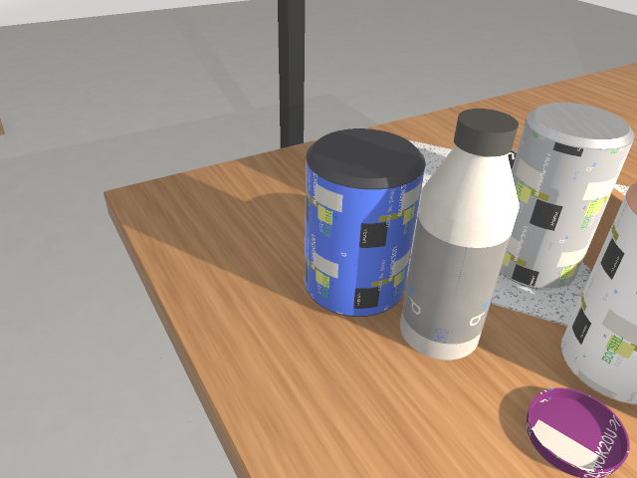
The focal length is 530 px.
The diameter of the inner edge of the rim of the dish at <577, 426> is 5.0cm.
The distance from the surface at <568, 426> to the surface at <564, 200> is 14.0cm.
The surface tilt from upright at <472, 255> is 0°.
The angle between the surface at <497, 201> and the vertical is 24°.
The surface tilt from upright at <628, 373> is 0°.
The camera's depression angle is 37°.
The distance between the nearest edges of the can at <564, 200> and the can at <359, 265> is 7.4cm.
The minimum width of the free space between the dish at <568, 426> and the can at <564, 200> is 9.3cm.
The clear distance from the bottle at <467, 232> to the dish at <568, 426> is 4.8cm.
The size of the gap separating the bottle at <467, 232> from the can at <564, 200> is 5.1cm.
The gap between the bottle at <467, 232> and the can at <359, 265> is 0.6cm.
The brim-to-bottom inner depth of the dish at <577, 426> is 0.7cm.
